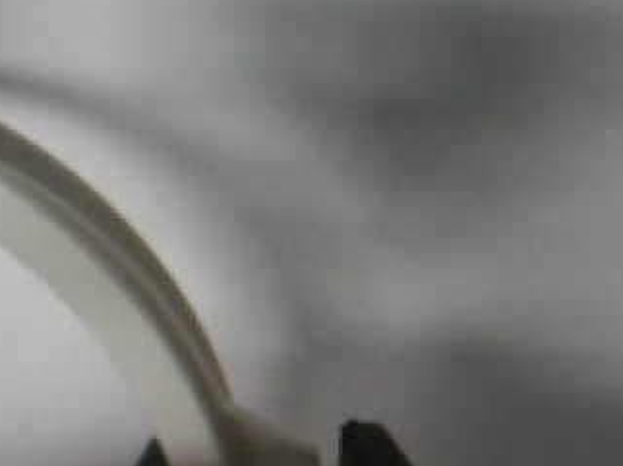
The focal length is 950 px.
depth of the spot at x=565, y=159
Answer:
0.154 meters
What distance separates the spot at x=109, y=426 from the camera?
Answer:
0.158 meters
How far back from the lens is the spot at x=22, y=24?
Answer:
0.147 meters
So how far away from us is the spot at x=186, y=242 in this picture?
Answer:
0.154 meters
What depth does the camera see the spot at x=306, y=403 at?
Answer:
0.158 meters
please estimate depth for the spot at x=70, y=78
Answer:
0.149 meters
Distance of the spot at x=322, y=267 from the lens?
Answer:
0.155 meters
